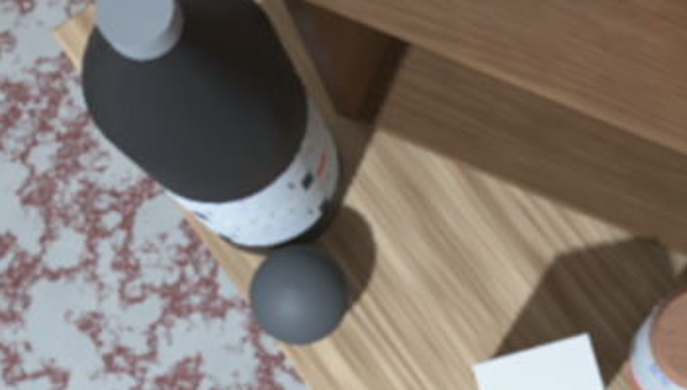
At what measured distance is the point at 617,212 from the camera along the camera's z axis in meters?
0.809

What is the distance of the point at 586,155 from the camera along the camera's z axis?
81.8 cm

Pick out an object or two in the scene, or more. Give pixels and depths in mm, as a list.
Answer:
- box (539, 383): 712 mm
- bottle (212, 108): 593 mm

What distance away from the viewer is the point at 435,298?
824 mm

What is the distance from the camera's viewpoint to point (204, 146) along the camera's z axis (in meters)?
0.606
